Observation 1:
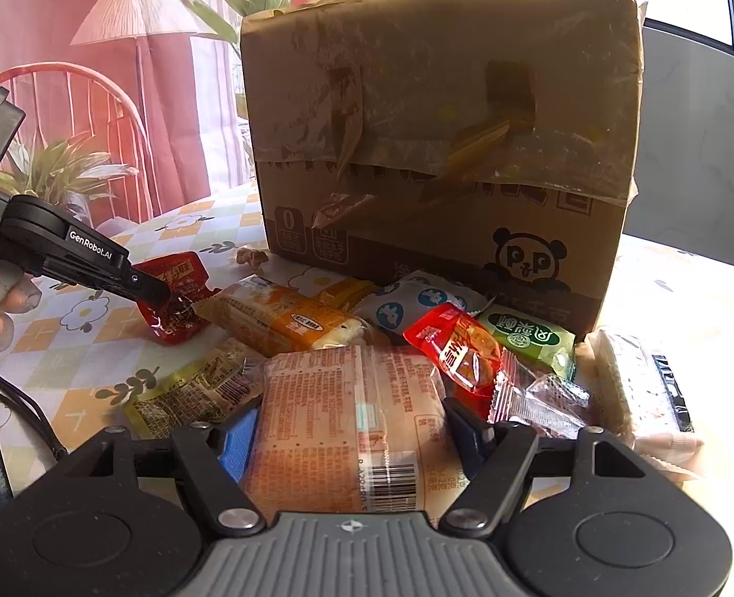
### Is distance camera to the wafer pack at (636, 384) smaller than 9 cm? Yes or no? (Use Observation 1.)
No.

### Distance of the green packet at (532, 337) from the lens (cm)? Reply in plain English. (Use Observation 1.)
Estimated at 20.8 cm.

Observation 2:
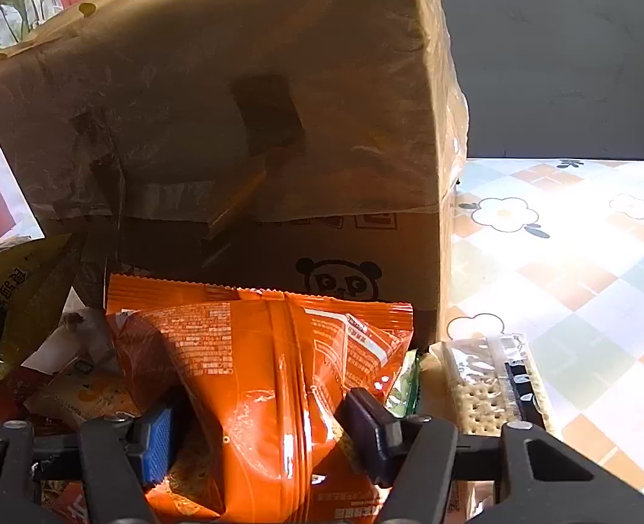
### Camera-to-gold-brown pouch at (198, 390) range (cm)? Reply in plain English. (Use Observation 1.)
Somewhere near 20.2 cm.

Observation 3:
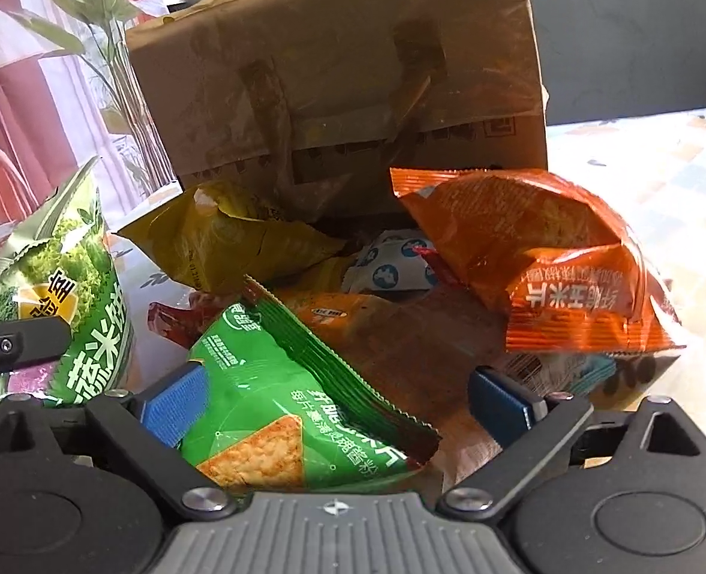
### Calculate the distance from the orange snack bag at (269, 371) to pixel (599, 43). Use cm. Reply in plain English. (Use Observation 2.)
Around 160.4 cm, point to point.

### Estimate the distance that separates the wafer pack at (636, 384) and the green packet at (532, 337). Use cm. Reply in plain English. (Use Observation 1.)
About 6.7 cm, straight-line.

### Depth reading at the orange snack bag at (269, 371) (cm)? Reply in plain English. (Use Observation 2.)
I'd estimate 11.7 cm.

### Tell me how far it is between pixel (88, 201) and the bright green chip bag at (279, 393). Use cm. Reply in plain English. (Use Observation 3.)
The distance is about 13.9 cm.

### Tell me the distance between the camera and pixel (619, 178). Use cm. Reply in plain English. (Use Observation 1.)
About 16.8 cm from the camera.

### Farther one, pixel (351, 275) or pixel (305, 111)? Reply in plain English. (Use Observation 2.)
Pixel (351, 275) is more distant.

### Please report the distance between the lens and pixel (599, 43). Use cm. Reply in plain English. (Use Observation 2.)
Somewhere near 118.8 cm.

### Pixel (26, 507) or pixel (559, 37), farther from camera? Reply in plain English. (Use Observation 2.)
Pixel (559, 37).

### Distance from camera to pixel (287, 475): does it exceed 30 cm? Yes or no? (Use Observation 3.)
No.

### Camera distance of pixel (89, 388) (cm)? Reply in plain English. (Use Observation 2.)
Approximately 24.1 cm.

